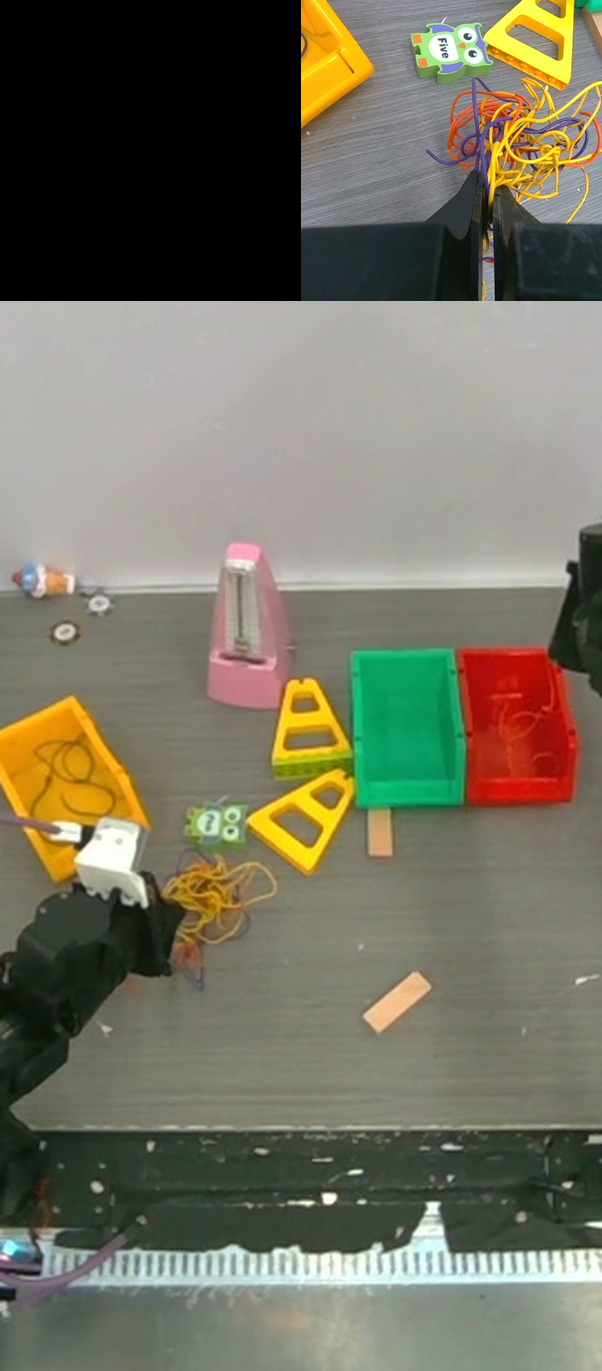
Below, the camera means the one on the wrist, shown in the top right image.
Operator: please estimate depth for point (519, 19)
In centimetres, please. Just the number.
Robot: 27.9
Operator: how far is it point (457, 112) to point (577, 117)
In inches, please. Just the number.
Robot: 4.8
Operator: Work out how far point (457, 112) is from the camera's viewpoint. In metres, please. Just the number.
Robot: 0.254
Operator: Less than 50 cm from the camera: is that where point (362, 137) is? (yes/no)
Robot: Yes.
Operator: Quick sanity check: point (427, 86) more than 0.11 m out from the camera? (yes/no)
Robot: Yes.
